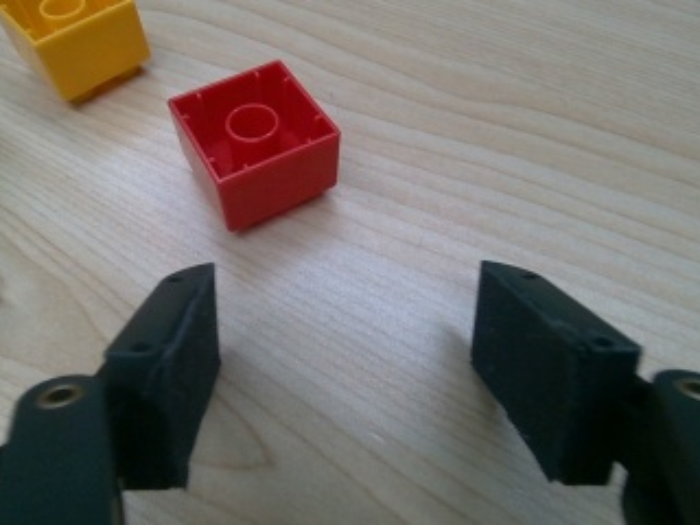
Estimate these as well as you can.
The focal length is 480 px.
Of pixel (580, 47) and pixel (392, 219), the one in front from the camera's view is pixel (392, 219).
Of pixel (55, 337) and pixel (552, 178), the more distant from the viewpoint is pixel (552, 178).
From the viewpoint of this photo, pixel (265, 333) is 10.8 cm away.
The image puts pixel (276, 272) at a depth of 11.7 cm.
From the lens, pixel (453, 407) is about 10.4 cm away.
